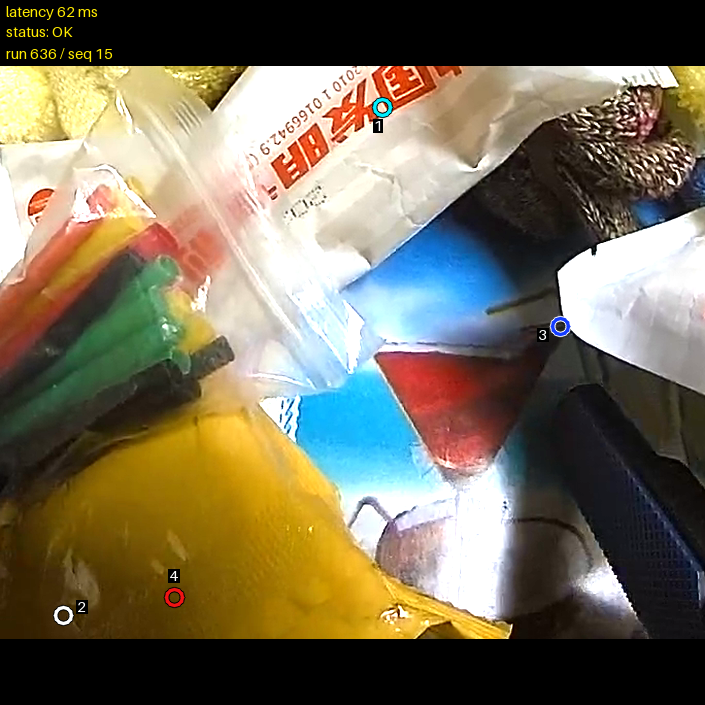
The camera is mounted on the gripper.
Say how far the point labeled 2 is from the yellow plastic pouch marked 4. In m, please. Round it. 0.02m
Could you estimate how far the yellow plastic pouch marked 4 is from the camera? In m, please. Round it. 0.08m from the camera.
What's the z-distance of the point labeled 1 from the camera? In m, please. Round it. Depth: 0.09m.
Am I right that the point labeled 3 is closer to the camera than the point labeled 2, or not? no
